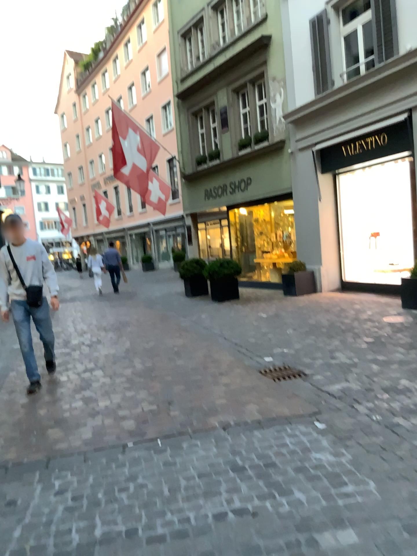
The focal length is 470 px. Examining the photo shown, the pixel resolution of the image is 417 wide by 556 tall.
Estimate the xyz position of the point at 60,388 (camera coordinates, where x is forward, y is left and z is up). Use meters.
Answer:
(4.45, 1.40, -1.12)

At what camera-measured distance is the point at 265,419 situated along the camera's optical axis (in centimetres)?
334

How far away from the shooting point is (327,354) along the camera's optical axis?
4.86m

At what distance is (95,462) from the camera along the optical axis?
2855mm

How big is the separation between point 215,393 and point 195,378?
473 millimetres

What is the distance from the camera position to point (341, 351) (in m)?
4.89

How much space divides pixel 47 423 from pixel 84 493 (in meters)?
1.24

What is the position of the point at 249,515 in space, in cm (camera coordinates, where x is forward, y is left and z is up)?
(217, -20, -113)

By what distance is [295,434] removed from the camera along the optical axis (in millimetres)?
3039

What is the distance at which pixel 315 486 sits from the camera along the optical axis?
2.38m

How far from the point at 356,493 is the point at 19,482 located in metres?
1.87

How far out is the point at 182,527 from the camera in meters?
2.11

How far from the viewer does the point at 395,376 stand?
405 cm

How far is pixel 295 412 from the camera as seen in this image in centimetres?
342

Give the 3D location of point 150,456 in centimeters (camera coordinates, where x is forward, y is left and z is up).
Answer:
(287, 36, -113)
